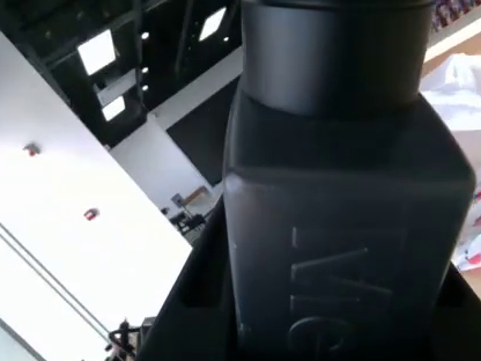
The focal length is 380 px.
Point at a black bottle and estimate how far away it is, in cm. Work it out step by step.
Position in the image: (348, 174)
Opposite edges: (224, 186), (473, 186)
Apparent size = 473 - 224 = 249 px
Physical size ~ 3.6 cm
Distance = focal length * physical size / apparent size = 380 * 3.6 / 249 = 5.5 cm
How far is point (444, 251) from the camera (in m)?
0.060
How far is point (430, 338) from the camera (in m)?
0.075
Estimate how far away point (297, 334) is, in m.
0.071
